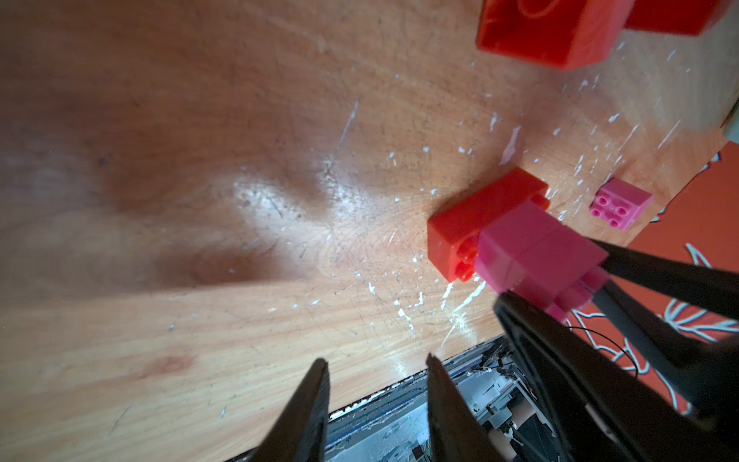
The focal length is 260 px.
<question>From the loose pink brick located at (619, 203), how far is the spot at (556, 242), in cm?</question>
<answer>They're about 17.4 cm apart.</answer>
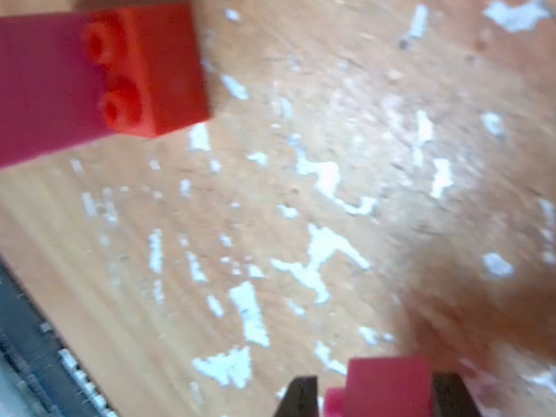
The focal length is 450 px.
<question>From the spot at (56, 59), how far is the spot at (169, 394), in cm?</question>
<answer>They're about 15.8 cm apart.</answer>
